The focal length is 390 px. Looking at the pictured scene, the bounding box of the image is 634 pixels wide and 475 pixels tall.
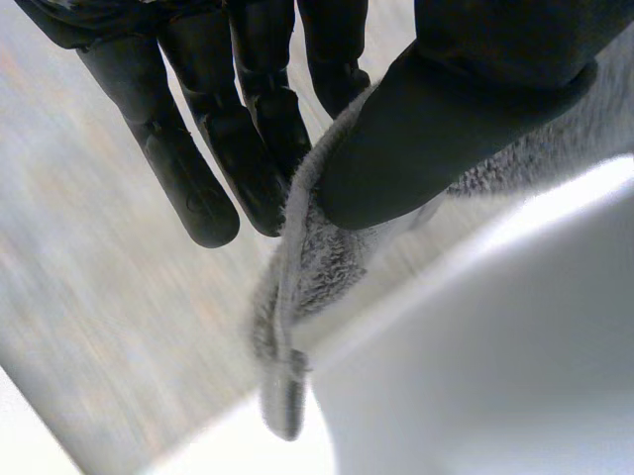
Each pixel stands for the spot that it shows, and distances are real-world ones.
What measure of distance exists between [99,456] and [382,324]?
43.9cm

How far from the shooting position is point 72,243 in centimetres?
53.5

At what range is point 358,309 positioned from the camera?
2.002 feet

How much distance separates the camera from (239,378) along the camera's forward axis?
1.892 feet

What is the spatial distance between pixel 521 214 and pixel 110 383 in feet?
2.218

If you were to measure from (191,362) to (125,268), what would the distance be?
0.165 metres

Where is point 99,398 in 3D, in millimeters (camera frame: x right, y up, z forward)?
(-307, -222, 541)

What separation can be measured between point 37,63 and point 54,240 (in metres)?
0.245

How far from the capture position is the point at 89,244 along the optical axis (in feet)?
1.768

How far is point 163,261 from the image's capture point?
55.7cm

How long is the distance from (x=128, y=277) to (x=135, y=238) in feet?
0.182

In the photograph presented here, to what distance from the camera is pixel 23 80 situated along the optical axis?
52.6 centimetres

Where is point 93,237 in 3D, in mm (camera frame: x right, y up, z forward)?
(-313, 4, 540)

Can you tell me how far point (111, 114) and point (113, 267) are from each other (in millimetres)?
217

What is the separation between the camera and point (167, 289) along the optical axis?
558 mm

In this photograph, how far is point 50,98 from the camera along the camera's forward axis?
531 millimetres

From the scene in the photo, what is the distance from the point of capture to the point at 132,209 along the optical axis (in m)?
0.550

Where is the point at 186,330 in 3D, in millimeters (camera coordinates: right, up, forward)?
(-190, -130, 563)
